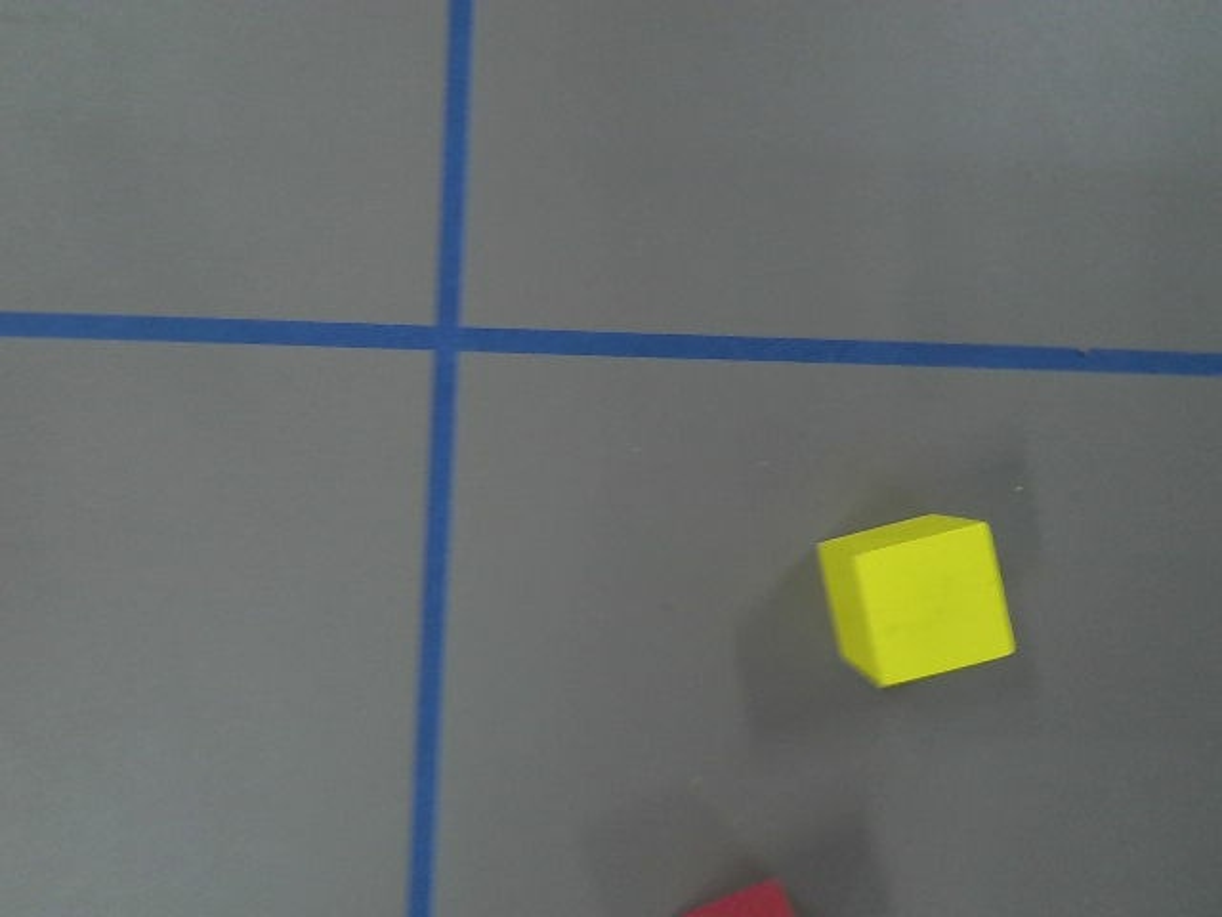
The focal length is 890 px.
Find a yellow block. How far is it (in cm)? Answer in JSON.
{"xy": [913, 587], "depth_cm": 31.8}
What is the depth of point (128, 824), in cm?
35.4
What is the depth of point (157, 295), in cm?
35.3
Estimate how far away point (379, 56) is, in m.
0.358
